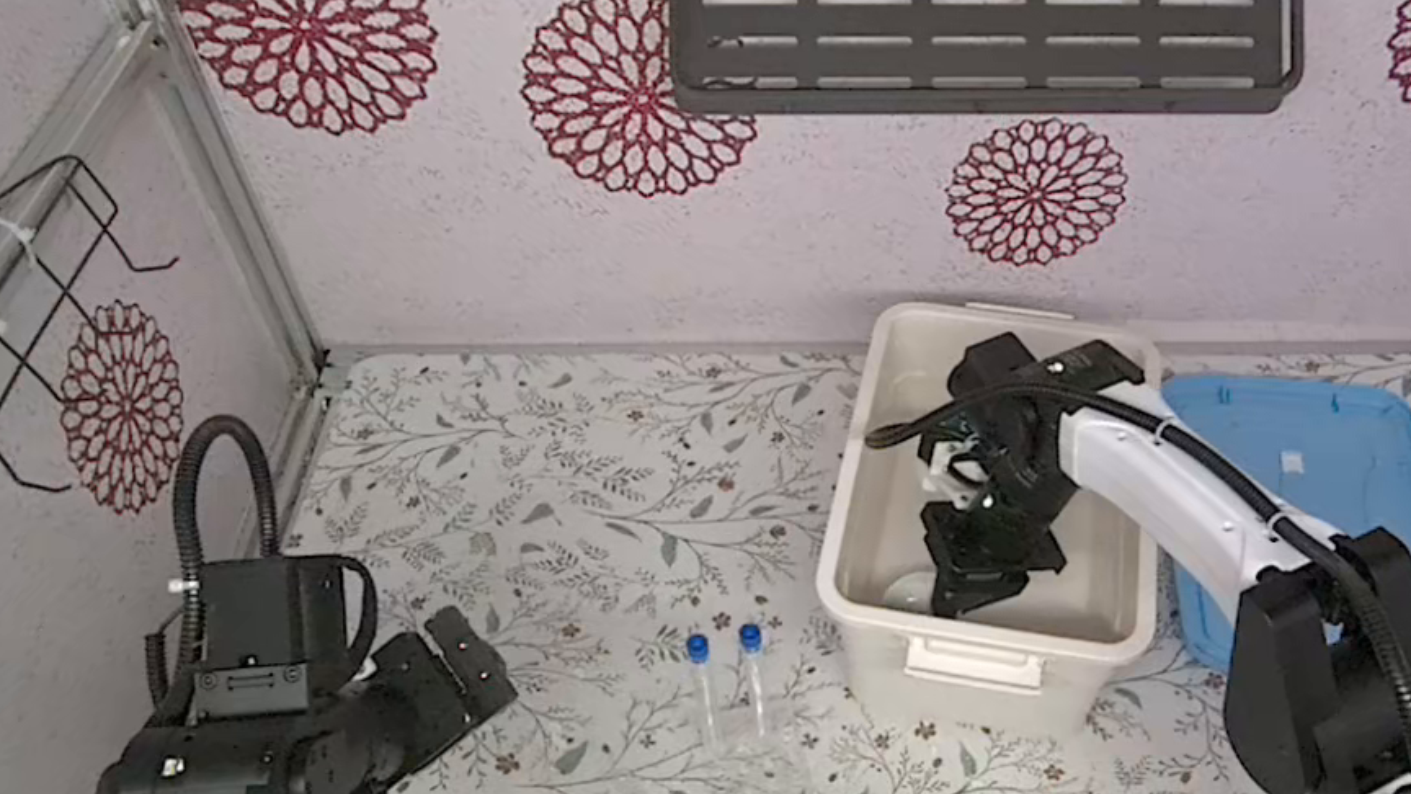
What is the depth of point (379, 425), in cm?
118.1
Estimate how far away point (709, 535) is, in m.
1.101
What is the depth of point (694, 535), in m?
1.102
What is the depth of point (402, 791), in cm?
94.1
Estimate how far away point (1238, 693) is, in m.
0.641
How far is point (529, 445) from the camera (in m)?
1.166
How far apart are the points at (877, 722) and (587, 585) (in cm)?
28.3
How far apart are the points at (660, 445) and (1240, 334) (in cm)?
61.6
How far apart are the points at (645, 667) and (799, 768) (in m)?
0.159
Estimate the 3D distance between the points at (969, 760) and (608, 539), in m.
0.377
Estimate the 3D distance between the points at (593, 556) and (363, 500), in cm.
22.9
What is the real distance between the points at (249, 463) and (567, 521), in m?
0.465
